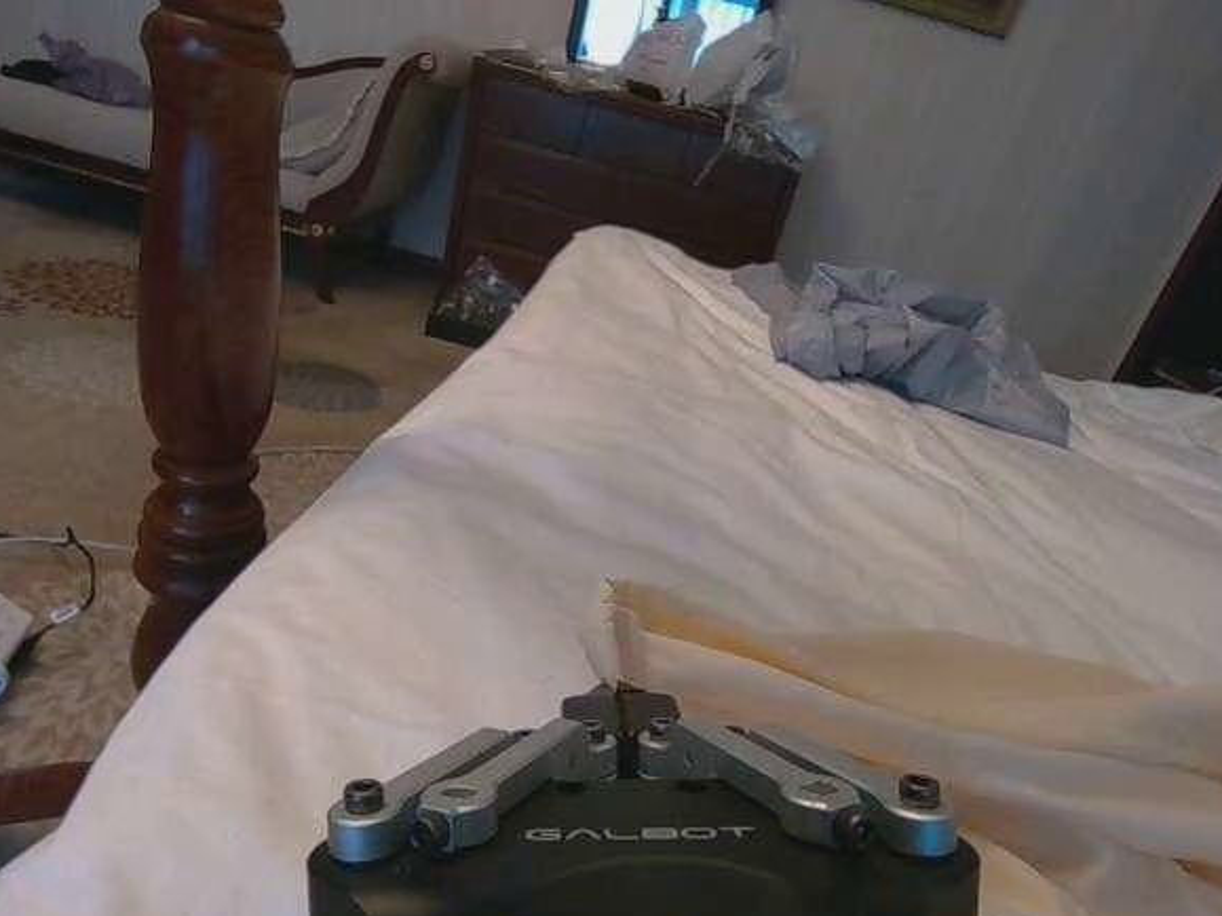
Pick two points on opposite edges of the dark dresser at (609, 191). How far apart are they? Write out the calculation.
Real size ≈ 114.1 cm
Edge pixels: (460, 169), (783, 217)
Size in the image = √((783 - 460)² + (217 - 169)²) = 327 px
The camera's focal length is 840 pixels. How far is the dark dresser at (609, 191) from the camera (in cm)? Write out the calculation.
Distance = focal length × real size / size in the image = 840 × 114.1 / 327 = 293.1 cm
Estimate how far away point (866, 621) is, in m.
0.505
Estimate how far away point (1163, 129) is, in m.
3.071
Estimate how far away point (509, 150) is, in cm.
288.0
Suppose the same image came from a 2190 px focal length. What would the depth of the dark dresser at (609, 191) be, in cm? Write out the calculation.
Distance = focal length × real size / size in the image = 2190 × 114.1 / 327 = 764.2 cm
